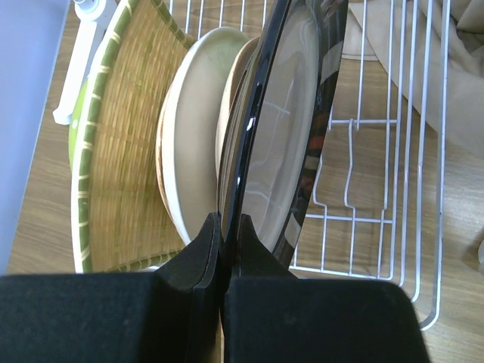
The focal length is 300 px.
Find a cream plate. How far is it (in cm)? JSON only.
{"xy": [193, 144], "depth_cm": 19.1}
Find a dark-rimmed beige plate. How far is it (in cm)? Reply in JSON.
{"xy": [291, 128], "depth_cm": 22.0}
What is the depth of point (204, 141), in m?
0.20
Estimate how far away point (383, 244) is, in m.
0.34
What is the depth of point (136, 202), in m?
0.24
